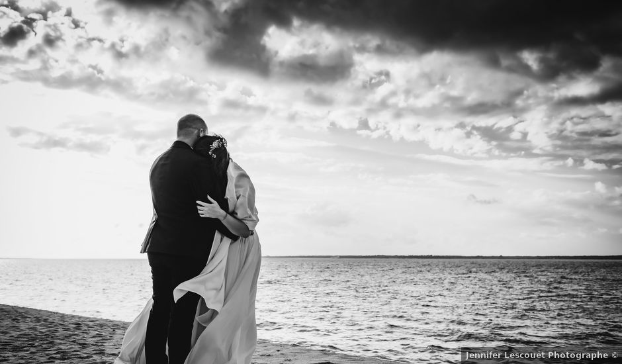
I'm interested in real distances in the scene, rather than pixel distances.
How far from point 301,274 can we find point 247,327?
59.4 m

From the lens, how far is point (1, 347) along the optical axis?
5836 mm

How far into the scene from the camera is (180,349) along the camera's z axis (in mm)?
3080

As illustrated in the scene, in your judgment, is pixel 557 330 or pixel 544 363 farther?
pixel 557 330

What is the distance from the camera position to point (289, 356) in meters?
6.29

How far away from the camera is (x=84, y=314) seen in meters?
14.7

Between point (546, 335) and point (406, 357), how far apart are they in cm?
766

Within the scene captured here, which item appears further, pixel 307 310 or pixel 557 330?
pixel 307 310

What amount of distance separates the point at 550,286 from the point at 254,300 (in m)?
46.3

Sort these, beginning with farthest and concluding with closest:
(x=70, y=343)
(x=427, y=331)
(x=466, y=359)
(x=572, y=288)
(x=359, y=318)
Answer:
(x=572, y=288) → (x=359, y=318) → (x=427, y=331) → (x=466, y=359) → (x=70, y=343)

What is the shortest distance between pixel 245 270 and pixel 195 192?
2.78 ft

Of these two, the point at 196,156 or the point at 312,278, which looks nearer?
the point at 196,156

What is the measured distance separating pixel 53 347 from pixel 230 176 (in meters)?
4.79

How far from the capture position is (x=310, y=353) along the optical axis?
6641mm

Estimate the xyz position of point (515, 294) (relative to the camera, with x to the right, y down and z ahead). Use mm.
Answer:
(15869, 8770, 30719)

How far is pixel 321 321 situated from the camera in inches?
558

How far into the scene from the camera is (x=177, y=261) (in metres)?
3.05

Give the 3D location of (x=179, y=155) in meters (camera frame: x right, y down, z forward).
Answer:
(-1.05, -0.21, 3.17)

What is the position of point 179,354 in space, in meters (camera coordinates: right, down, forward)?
(-1.02, 1.34, 3.08)

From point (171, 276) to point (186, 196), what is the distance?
25.2 inches

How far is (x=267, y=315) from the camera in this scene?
51.2ft

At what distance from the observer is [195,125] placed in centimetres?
334

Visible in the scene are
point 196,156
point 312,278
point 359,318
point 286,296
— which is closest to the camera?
point 196,156
